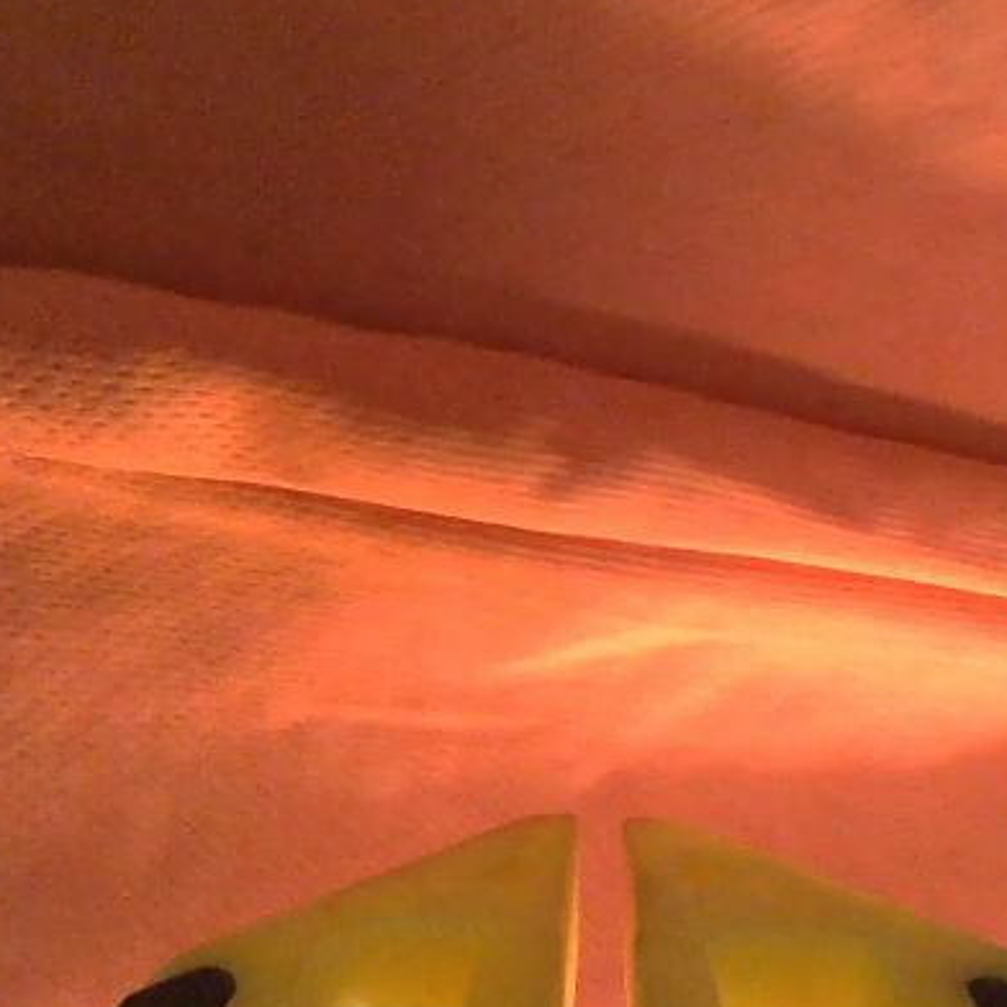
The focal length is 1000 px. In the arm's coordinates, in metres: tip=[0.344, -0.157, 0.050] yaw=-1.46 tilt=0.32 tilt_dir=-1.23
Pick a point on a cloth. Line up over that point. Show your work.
Cloth: pixel (407, 371)
Going straight down, the gripper lands at: (515, 682)
Gap right in the image ≈ -0.012 m
Gap up in the image ≈ 0.041 m
Image right, in the arm's axes = (cos(yaw), sin(yaw)) = (cos(-1.46), sin(-1.46)) = (0.111, -0.994)
Image up, in the arm's axes = (-sin(yaw), cos(yaw)) = (0.994, 0.111)
Move = gap right × image right + gap up × image up = -0.012 × (0.111, -0.994) + 0.041 × (0.994, 0.111) = (0.039, 0.016) m
Goal = tip + move = (0.344, -0.157) + (0.039, 0.016) = (0.383, -0.141) m
Distance to move = √(0.039² + 0.016²) = 0.042 m
Lined up to begin with (within 0.02 m)? 0.042 ≥ 0.02, so no
